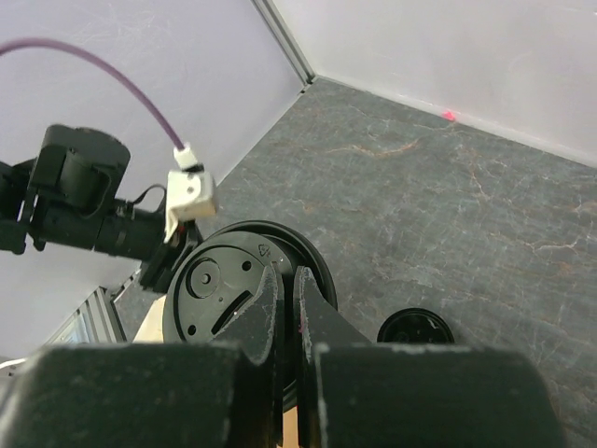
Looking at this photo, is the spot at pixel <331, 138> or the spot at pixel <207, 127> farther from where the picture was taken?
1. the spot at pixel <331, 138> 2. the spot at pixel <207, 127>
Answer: 2. the spot at pixel <207, 127>
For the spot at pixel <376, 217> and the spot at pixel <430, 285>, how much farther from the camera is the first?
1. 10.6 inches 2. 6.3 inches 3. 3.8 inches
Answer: 3. 3.8 inches
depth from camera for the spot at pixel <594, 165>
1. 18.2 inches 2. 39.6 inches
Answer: 1. 18.2 inches
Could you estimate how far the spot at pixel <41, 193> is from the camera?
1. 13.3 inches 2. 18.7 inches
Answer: 1. 13.3 inches
